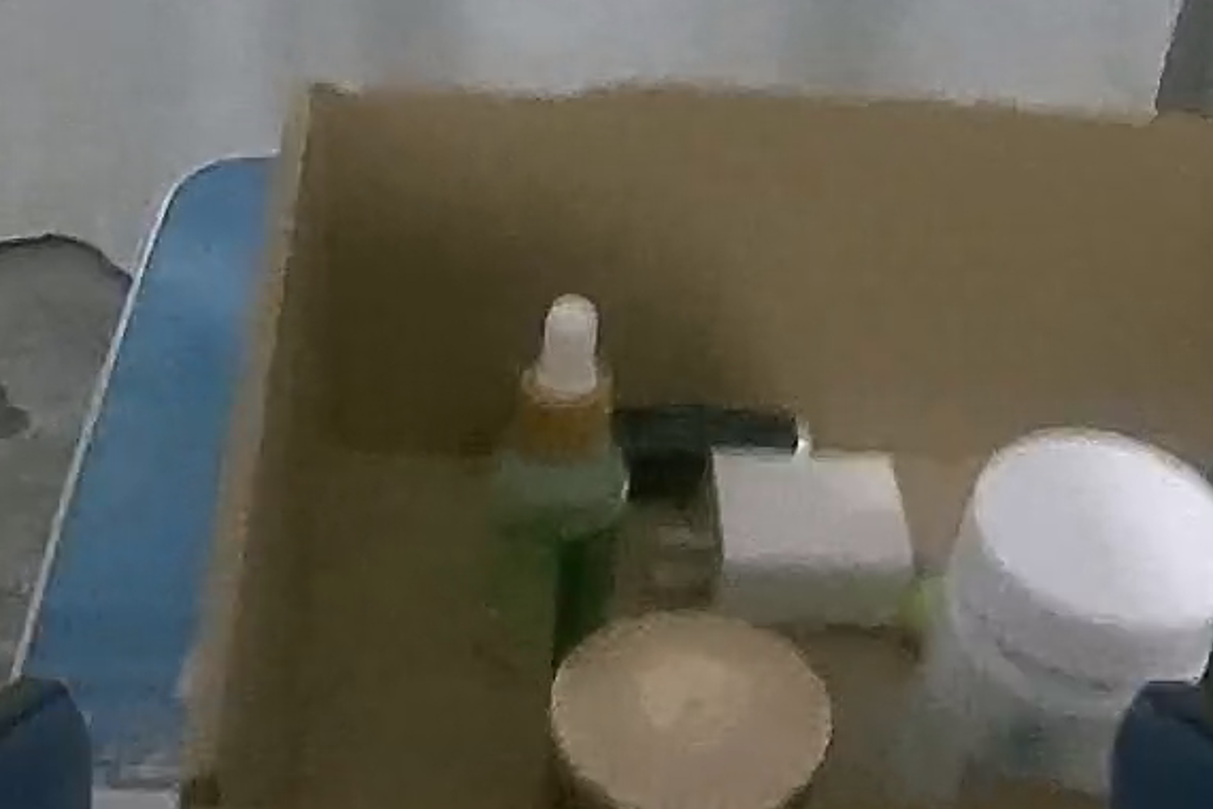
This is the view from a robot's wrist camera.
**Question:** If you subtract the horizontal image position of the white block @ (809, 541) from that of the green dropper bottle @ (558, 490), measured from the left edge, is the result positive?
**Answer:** No

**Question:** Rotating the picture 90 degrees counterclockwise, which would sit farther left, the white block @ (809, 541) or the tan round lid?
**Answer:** The white block

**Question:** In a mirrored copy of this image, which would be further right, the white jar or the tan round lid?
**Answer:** The tan round lid

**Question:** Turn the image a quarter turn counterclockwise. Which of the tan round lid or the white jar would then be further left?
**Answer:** The white jar

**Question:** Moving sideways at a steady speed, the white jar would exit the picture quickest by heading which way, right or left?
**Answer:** Right

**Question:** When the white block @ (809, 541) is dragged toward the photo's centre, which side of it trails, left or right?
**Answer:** Right

